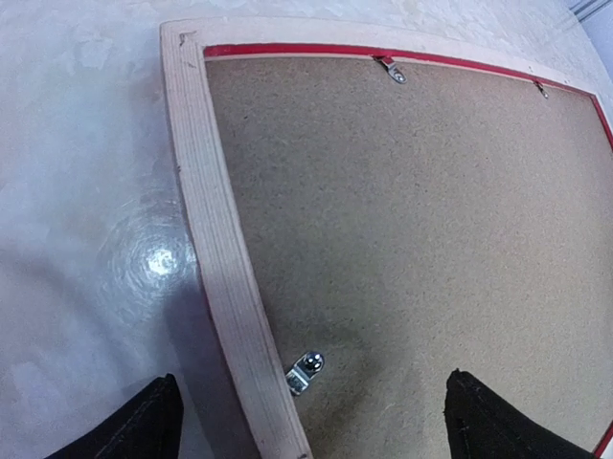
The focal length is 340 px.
depth to the clip at column 305, row 367 ... 103 millimetres
the spot at pixel column 192, row 230 camera depth ... 91 millimetres
camera range to the spot at pixel column 199, row 319 ... 105 millimetres
the spot at pixel column 489, row 96 z distance from camera ... 174 millimetres
